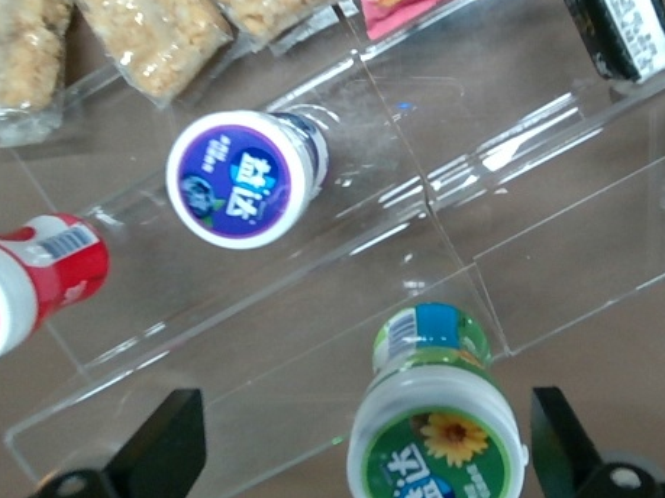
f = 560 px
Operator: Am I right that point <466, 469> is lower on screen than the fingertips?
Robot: Yes
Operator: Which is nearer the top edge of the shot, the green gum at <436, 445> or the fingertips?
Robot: The fingertips
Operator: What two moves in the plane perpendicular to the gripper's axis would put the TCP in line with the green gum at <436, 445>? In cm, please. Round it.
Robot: Right by 2 cm, down by 2 cm
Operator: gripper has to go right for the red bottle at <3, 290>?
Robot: No
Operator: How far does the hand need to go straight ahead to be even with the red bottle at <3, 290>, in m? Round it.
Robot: Approx. 0.07 m
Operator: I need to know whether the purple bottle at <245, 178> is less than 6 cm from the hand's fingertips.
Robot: No
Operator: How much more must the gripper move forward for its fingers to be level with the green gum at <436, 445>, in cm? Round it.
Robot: Approx. 1 cm
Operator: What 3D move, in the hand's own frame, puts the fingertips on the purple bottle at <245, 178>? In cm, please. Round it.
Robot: Left by 5 cm, up by 5 cm, forward by 7 cm
